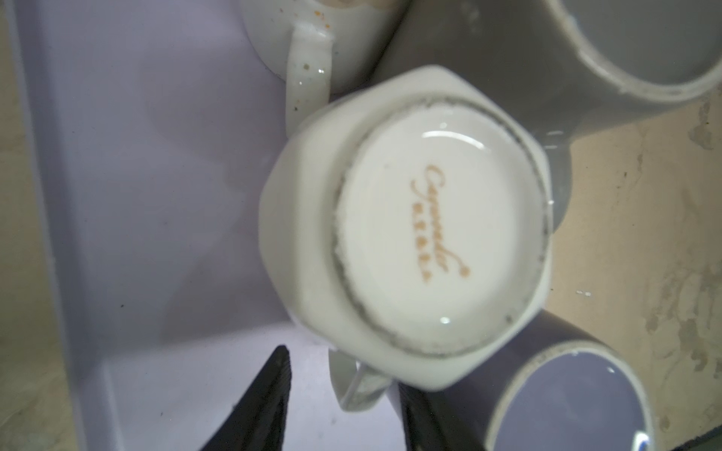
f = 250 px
> Where does the tray at [136, 176] sit laterally compared with the fingertips, in millimetres? Tell me briefly.
110 millimeters left, roughly.
> Given the gripper's current pointing direction, how far ahead of the fingertips is the tray at [136, 176], in millimetres? Tell me briefly.
I'd say 69 millimeters.
> In the robot's wrist image, does the tool tip move up or down to aim at the tray at [136, 176]? Tell me briefly.
Shift up.
